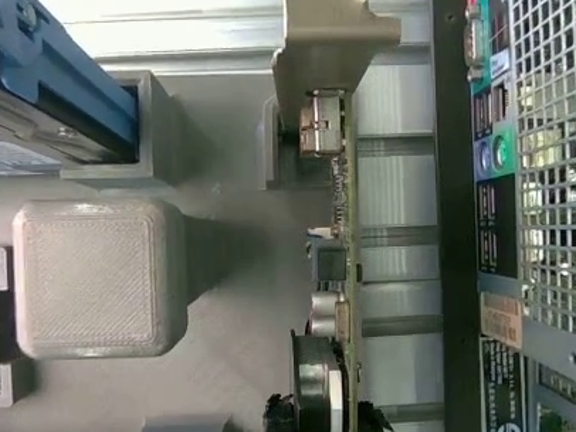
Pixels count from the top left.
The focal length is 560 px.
From the viewpoint of this photo, the gpu at (x=327, y=317) is 5.9 inches away.
The depth of pixel (x=511, y=121) is 7.8 inches.
The direct distance between the gpu at (x=327, y=317) and pixel (x=511, y=121) works out to 4.1 inches.
